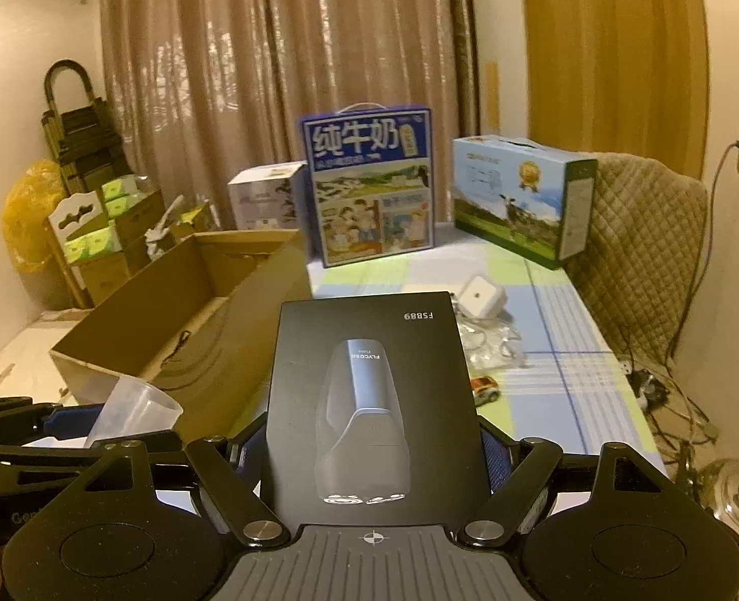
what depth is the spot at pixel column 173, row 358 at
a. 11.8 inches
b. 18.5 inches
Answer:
a
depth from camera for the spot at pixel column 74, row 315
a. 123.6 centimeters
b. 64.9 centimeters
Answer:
a
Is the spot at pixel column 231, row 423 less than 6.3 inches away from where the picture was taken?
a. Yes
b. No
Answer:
b
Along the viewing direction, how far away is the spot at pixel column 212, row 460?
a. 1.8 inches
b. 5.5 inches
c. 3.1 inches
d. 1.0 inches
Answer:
c
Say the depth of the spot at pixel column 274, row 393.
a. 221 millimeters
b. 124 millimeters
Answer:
b
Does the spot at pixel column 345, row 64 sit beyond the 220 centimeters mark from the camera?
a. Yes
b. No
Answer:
b
